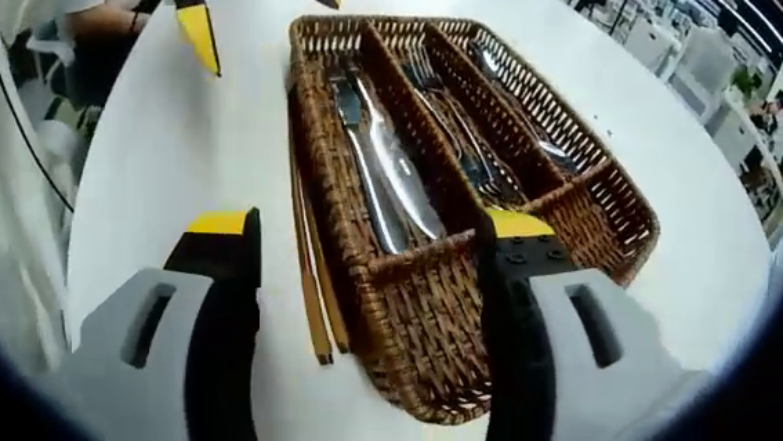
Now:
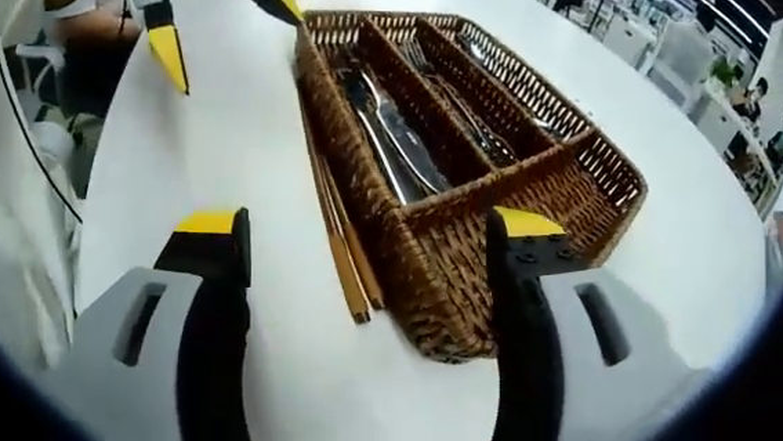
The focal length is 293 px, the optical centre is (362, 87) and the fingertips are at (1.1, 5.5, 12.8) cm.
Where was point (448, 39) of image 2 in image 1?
[458, 48]
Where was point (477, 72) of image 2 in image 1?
[486, 89]
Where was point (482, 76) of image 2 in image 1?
[491, 94]
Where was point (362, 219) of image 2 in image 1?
[336, 258]
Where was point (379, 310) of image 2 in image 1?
[344, 353]
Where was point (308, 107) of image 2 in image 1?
[296, 125]
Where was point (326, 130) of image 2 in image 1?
[310, 154]
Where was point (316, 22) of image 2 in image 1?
[314, 28]
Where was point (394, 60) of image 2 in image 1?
[393, 73]
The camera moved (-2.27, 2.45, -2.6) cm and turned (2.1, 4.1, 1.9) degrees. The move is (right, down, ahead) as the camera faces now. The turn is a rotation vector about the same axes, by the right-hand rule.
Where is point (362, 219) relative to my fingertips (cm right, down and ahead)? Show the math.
In image 1: (336, 258)
Lens distortion: too large to triangulate
Estimated depth ~ 17.2 cm
Right of the camera ~ 0.0 cm
Down from the camera ~ 8.3 cm
From the fingertips = (right, down, depth) - fingertips = (0.0, 8.3, 17.2) - (1.1, 5.5, 12.8) = (-1.1, 2.8, 4.4) cm
Between the fingers? no
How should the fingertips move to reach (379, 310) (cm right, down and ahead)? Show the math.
In image 1: (344, 353)
Lens distortion: too large to triangulate
Estimated depth ~ 13.3 cm
Right of the camera ~ 1.0 cm
Down from the camera ~ 12.8 cm
From the fingertips = (right, down, depth) - fingertips = (1.0, 12.8, 13.3) - (1.1, 5.5, 12.8) = (-0.1, 7.3, 0.5) cm
Between the fingers? no
